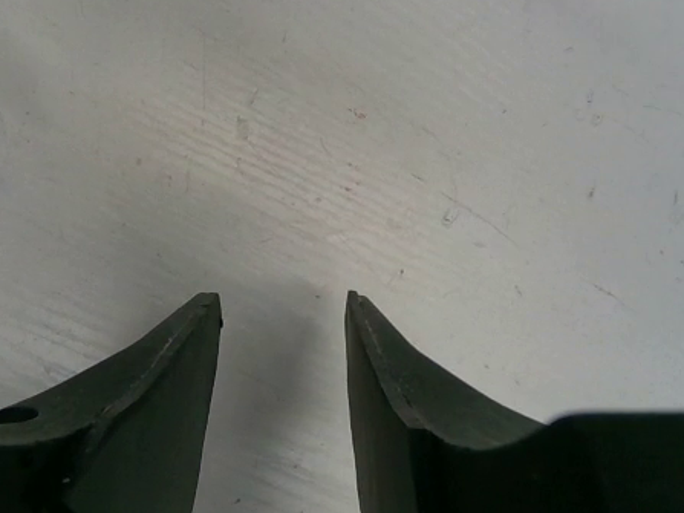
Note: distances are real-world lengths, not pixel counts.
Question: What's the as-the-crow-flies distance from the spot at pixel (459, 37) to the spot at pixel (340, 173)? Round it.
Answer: Close to 5 cm.

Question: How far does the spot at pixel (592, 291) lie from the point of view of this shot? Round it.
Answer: That's 19 cm.

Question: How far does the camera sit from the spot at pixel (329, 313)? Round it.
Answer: I'd estimate 17 cm.

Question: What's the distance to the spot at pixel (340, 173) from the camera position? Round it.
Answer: I'd say 17 cm.

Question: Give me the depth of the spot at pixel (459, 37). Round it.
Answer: The depth is 17 cm.

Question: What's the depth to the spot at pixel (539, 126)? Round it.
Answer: 18 cm.

